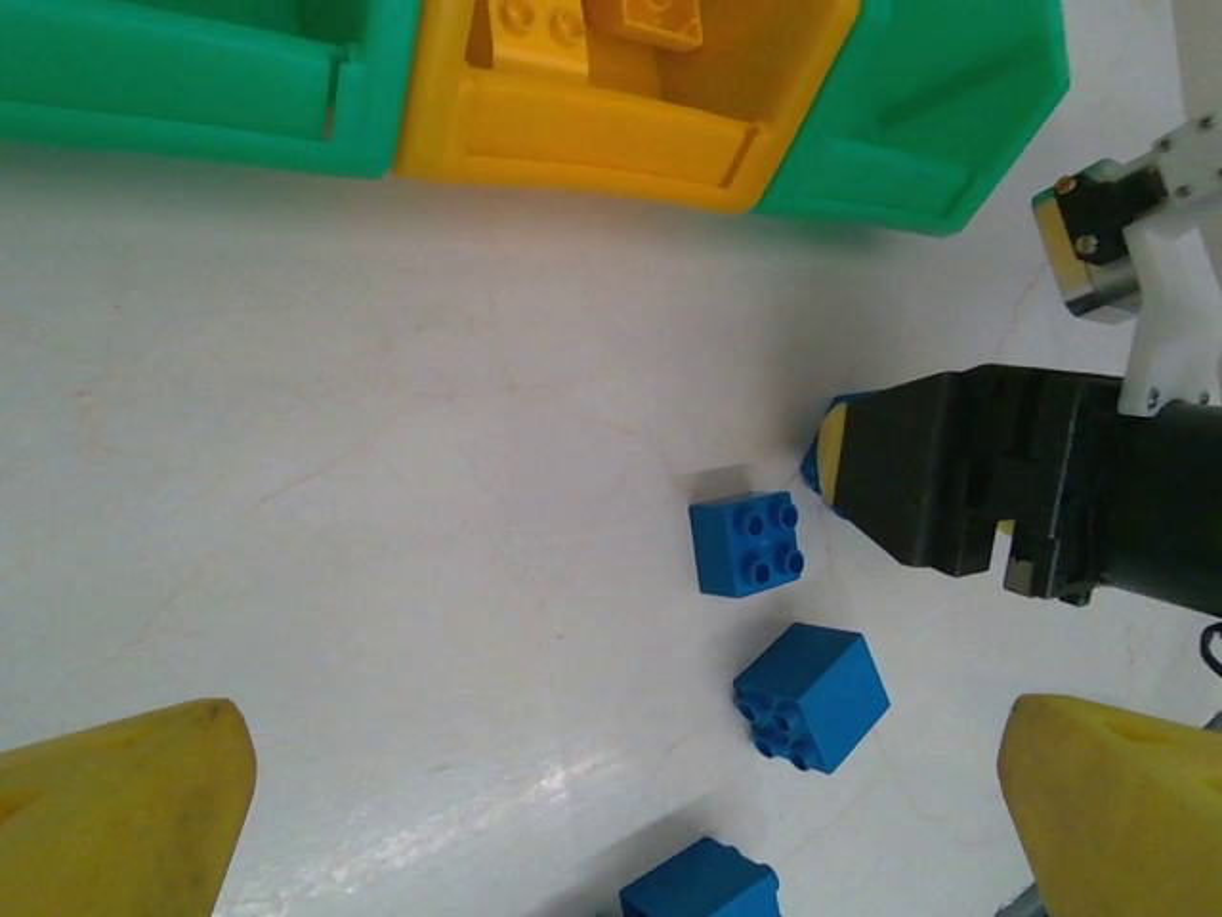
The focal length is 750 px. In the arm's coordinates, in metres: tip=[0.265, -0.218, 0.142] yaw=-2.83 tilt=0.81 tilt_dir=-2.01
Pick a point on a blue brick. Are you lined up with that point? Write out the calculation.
Blue brick: at (812, 696)
Where the gripper would land, going straight down: (345, 635)
Offset right in the image ≈ 0.143 m
Offset up in the image ≈ -0.028 m
Image right, in the arm's axes = (cos(yaw), sin(yaw)) = (cos(-2.83), sin(-2.83)) = (-0.952, -0.307)
Image up, in the arm's axes = (-sin(yaw), cos(yaw)) = (0.307, -0.952)
Move = offset right * image right + offset up * image up = 0.143 * (-0.952, -0.307) + (-0.028) * (0.307, -0.952) = (-0.145, -0.017) m
New position = tip + move = (0.265, -0.218) + (-0.145, -0.017) = (0.120, -0.235) m
Length of the move = sqrt((-0.145)^2 + (-0.017)^2) = 0.146 m
Lined up (within 0.02 m)? 0.146 >= 0.02, so no
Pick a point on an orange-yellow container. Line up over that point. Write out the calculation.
Orange-yellow container: at (722, 106)
Where the gripper would land, going straight down: (345, 635)
Offset right in the image ≈ 0.102 m
Offset up in the image ≈ 0.163 m
Image right, in the arm's axes = (cos(yaw), sin(yaw)) = (cos(-2.83), sin(-2.83)) = (-0.952, -0.307)
Image up, in the arm's axes = (-sin(yaw), cos(yaw)) = (0.307, -0.952)
Move = offset right * image right + offset up * image up = 0.102 * (-0.952, -0.307) + 0.163 * (0.307, -0.952) = (-0.047, -0.186) m
New position = tip + move = (0.265, -0.218) + (-0.047, -0.186) = (0.218, -0.404) m
Length of the move = sqrt((-0.047)^2 + (-0.186)^2) = 0.192 m
Already lined up (within 0.02 m)? 0.192 >= 0.02, so no
